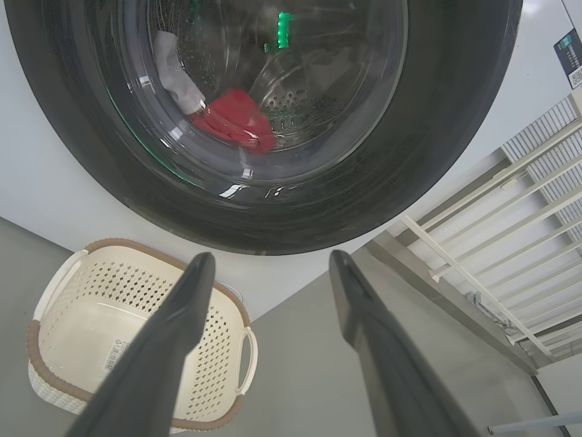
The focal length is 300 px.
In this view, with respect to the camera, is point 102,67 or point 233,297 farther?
point 233,297

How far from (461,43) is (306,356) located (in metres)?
0.72

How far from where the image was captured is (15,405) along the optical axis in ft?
1.10

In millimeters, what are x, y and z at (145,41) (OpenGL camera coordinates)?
(-181, 220, -344)

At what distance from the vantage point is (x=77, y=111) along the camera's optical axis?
0.992ft

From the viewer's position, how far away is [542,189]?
1448 mm

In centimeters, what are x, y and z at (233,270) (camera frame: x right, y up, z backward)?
(-10.4, -9.3, -52.1)

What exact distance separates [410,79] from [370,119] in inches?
2.37

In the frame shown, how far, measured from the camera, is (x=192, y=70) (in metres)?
0.41

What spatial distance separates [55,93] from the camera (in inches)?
11.37

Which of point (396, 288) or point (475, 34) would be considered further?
point (396, 288)

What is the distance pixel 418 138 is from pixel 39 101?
425 mm

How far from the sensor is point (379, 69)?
0.35 metres

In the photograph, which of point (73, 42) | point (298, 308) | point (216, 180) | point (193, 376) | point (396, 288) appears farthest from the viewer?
point (396, 288)

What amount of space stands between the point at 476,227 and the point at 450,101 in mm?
1550

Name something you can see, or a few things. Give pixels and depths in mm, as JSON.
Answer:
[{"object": "basket", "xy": [113, 275], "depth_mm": 468}, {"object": "closed door", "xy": [447, 121], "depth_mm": 324}, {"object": "clothes", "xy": [235, 121], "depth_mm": 439}]

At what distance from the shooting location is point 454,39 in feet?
0.93

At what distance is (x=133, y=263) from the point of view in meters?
0.46
